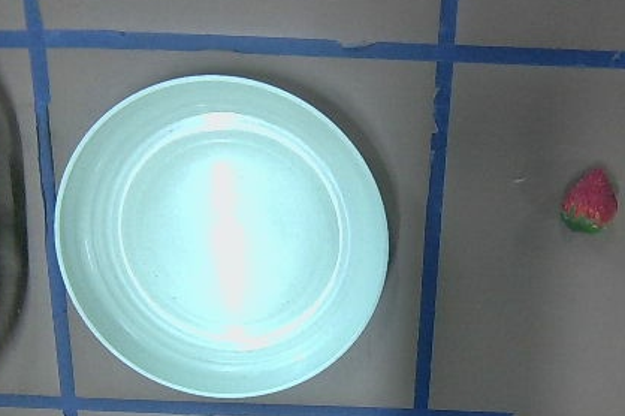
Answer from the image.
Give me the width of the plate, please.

about 19.8cm

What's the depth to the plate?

about 43.0cm

